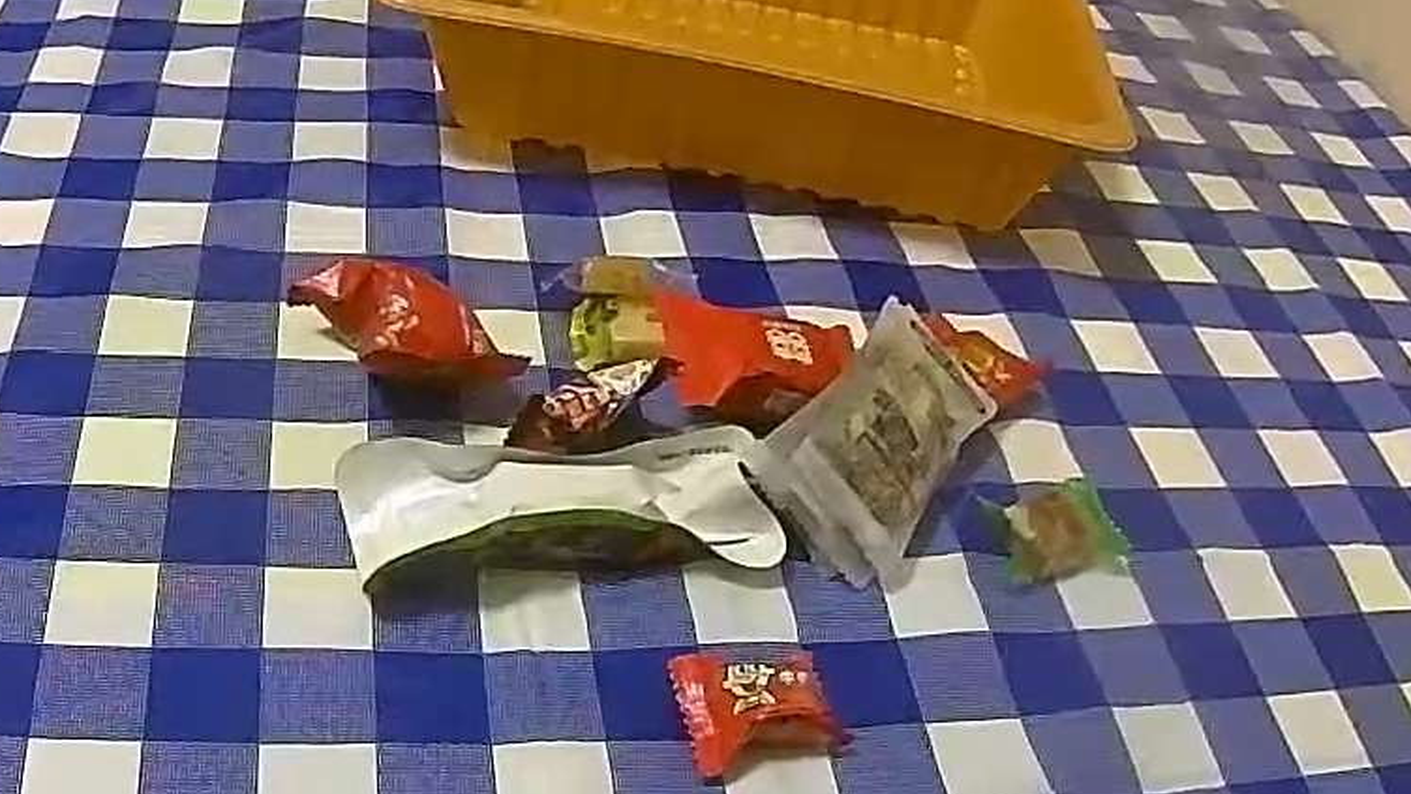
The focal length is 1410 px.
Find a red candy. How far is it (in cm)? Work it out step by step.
Location: (734, 699)
Edge pixels: (683, 722), (819, 687)
Apparent size = √((819 − 683)² + (722 − 687)²) = 140 px
Real size ≈ 3.5 cm
Depth = focal length × real size / apparent size = 1410 × 3.5 / 140 = 35.2 cm
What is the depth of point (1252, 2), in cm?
72.9
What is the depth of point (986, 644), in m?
0.366
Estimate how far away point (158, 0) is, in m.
0.576
